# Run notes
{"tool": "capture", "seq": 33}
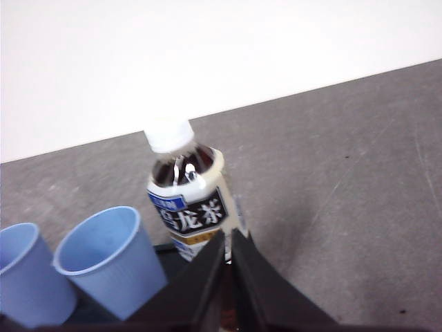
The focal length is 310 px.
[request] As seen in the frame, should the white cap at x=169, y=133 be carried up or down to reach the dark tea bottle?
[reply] down
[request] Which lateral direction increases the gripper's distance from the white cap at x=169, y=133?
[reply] right
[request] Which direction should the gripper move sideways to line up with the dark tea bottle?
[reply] left
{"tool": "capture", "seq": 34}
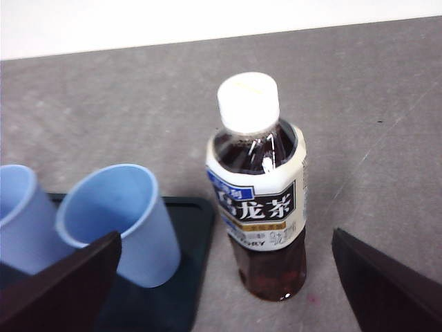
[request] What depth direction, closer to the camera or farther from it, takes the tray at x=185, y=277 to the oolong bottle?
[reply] closer
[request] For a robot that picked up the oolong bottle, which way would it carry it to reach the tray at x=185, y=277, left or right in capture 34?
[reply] left
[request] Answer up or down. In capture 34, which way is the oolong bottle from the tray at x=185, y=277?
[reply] up
